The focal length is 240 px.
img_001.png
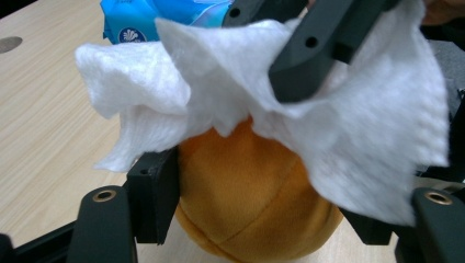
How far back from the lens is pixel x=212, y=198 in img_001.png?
~8.2 centimetres
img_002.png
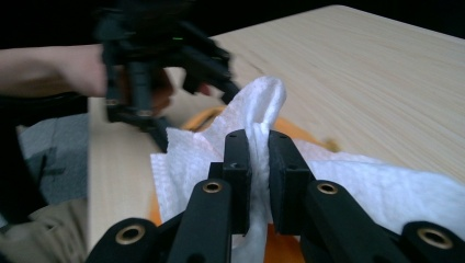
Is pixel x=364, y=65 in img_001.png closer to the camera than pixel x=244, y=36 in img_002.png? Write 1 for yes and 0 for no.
1
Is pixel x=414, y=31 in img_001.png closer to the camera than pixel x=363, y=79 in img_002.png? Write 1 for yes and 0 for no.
1
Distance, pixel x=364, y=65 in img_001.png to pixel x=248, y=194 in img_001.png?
~5.1 centimetres
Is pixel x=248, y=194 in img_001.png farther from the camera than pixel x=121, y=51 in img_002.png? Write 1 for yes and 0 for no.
0
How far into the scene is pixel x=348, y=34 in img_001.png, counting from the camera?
~6.0 centimetres
